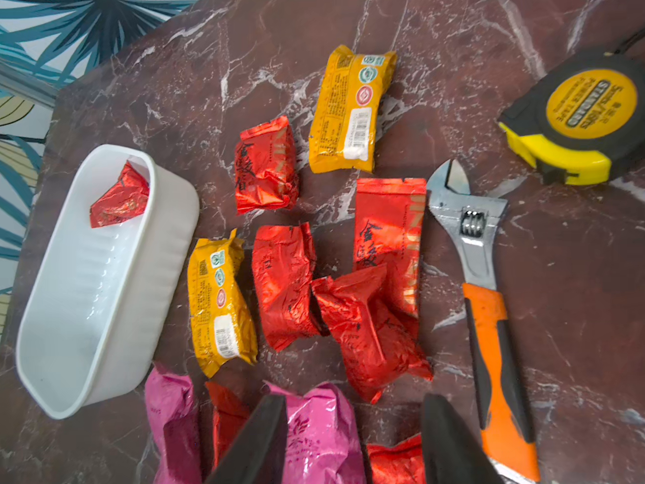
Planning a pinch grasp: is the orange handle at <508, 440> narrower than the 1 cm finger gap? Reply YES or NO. NO.
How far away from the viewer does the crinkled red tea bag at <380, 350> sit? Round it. The camera is 20 cm from the crinkled red tea bag at <380, 350>.
